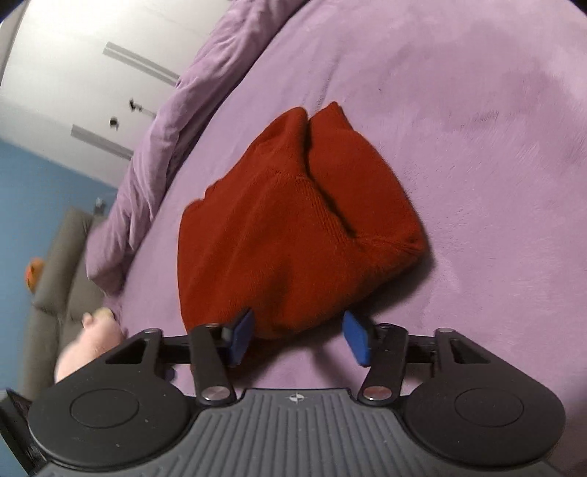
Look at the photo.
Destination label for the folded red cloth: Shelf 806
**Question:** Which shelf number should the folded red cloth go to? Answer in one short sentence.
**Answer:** It should go to shelf 806.

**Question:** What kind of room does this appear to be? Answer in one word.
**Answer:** Bedroom

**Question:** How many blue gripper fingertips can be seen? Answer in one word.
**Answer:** Two

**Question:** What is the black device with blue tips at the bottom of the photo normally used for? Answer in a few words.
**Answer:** Gripping and picking up objects

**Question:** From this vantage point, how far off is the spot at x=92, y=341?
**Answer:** ~612 millimeters

